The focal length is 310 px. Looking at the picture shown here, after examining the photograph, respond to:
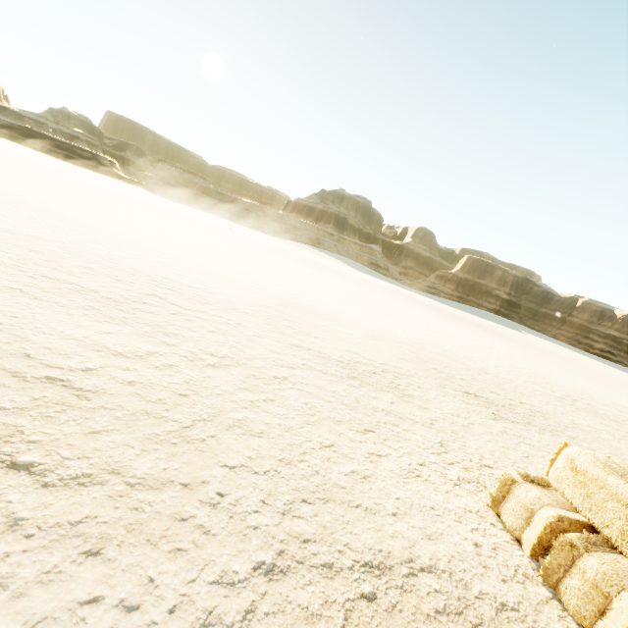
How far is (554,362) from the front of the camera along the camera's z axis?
72.2ft

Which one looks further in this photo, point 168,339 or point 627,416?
point 627,416

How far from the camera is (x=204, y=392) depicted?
10.0 feet

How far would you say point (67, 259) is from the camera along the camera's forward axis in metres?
5.50

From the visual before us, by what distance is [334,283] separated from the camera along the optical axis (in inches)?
795

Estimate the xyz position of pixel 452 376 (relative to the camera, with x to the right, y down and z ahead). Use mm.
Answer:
(3249, 1458, 7348)

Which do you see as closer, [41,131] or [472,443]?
[472,443]

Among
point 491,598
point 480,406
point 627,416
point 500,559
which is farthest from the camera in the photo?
point 627,416

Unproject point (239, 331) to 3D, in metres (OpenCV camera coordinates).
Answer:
(-1.21, 0.28, 5.12)

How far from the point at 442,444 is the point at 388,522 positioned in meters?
1.80

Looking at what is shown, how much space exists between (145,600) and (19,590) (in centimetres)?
48

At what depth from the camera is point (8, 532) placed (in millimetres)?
1429

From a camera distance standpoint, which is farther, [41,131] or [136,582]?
[41,131]

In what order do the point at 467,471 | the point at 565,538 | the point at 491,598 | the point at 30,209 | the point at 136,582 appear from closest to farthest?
the point at 136,582
the point at 491,598
the point at 565,538
the point at 467,471
the point at 30,209

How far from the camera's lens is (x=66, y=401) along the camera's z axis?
2311mm

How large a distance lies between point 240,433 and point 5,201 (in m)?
10.2

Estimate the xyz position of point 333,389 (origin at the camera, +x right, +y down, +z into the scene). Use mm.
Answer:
(258, 1010, 4227)

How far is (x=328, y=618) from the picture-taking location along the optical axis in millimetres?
1555

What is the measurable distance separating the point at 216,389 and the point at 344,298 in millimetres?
11417

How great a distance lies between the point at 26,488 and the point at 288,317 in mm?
5680

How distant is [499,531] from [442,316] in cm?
2553

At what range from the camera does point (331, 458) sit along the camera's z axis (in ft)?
9.11

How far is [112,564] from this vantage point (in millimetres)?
1451
